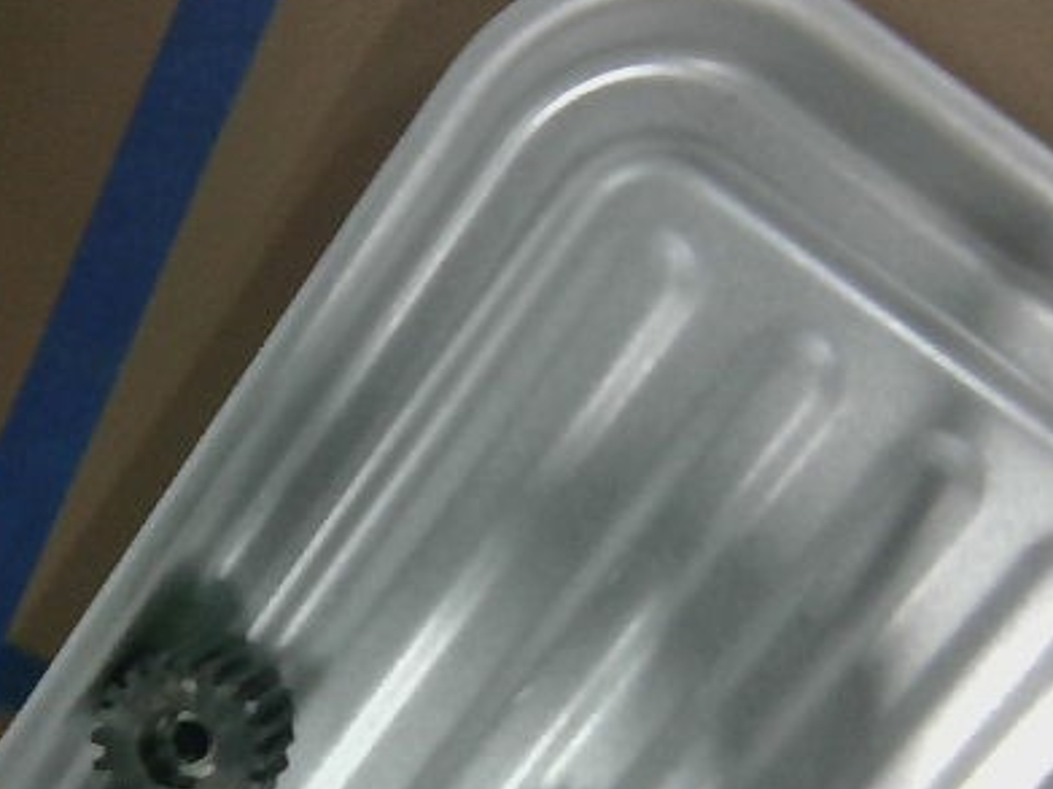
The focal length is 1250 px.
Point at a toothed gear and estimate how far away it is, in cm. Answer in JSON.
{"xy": [192, 728], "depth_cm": 14.3}
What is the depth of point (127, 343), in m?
0.147
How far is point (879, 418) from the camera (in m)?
0.142
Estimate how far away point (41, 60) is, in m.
0.141
